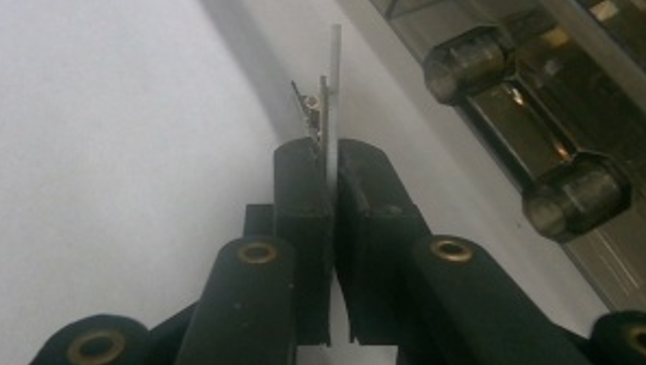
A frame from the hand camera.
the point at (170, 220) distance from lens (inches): 4.0
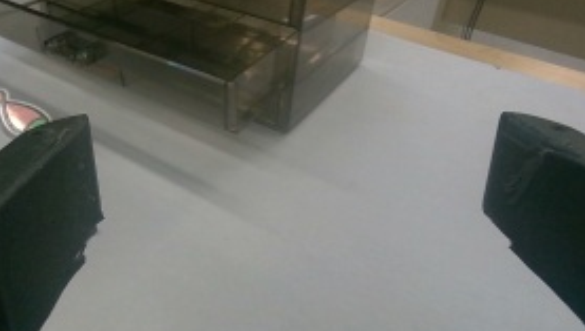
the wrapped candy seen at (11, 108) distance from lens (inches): 10.8
